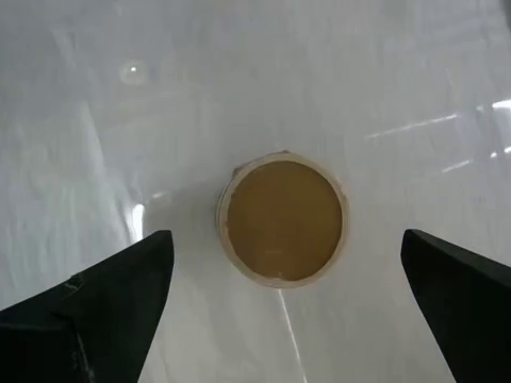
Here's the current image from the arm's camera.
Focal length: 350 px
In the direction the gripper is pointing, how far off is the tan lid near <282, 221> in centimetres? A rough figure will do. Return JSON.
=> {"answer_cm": 4}
